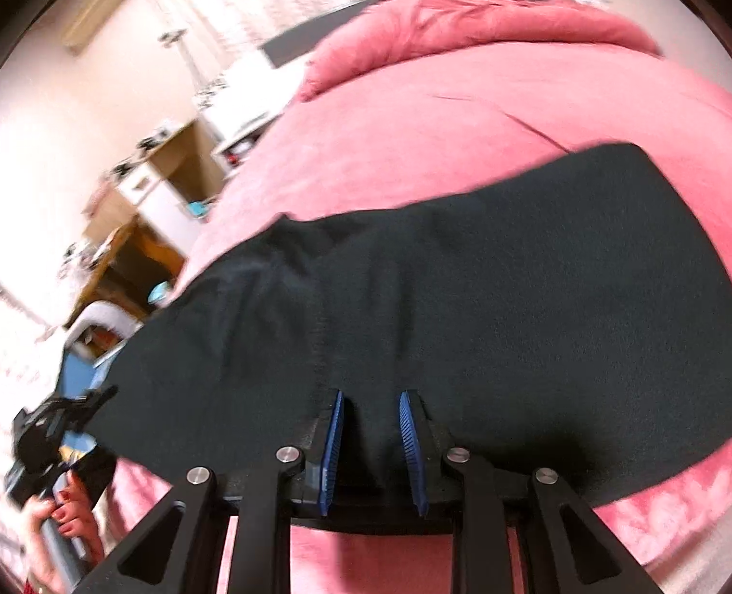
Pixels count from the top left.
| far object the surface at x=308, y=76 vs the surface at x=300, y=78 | The surface at x=300, y=78 |
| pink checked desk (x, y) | Can't see any pink checked desk |
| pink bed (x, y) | x=467, y=109 |
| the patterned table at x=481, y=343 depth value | Not found |
